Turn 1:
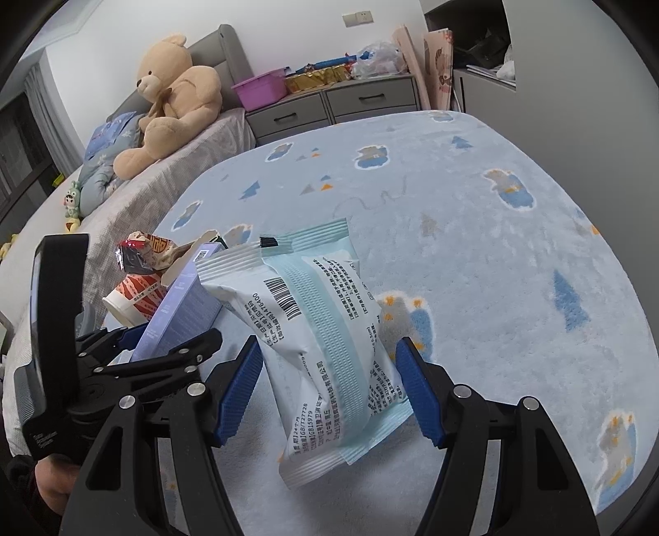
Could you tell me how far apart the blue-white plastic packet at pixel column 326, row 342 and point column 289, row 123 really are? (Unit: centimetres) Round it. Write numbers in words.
one hundred forty-one centimetres
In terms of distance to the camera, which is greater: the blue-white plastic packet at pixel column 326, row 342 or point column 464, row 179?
point column 464, row 179
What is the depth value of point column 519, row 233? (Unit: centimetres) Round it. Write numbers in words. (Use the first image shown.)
eighteen centimetres
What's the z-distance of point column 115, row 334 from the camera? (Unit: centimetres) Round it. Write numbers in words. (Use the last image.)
fifteen centimetres
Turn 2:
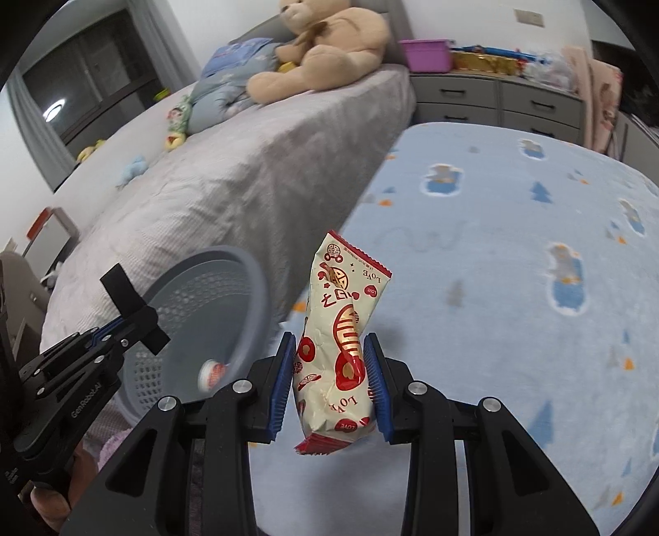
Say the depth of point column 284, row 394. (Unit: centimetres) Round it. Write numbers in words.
nine centimetres
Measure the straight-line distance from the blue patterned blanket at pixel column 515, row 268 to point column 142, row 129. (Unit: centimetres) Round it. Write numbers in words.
two hundred nine centimetres
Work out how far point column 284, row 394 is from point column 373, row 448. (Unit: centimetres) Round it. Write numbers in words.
eleven centimetres
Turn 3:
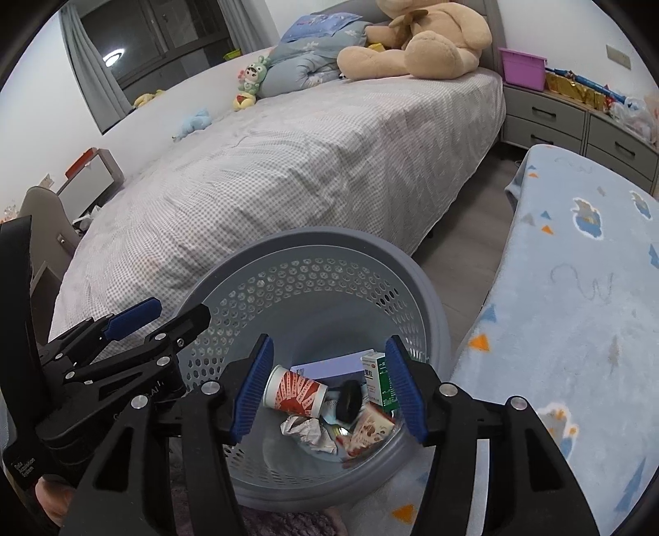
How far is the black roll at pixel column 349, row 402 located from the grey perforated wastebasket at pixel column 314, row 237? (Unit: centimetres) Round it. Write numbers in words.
twenty-two centimetres
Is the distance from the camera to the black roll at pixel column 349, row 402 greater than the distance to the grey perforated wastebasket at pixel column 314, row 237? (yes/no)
yes
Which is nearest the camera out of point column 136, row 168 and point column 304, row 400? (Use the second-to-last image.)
point column 304, row 400
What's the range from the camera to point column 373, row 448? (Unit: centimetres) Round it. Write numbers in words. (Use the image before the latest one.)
fifteen centimetres
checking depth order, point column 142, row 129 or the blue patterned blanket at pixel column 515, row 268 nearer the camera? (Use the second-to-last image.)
the blue patterned blanket at pixel column 515, row 268
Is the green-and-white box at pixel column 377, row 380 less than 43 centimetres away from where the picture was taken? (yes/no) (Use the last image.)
yes
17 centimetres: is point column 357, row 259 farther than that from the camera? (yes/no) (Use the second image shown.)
no
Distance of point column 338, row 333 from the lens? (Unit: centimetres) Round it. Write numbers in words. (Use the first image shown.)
nine centimetres
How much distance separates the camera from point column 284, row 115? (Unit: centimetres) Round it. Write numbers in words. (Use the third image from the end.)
one hundred fifteen centimetres
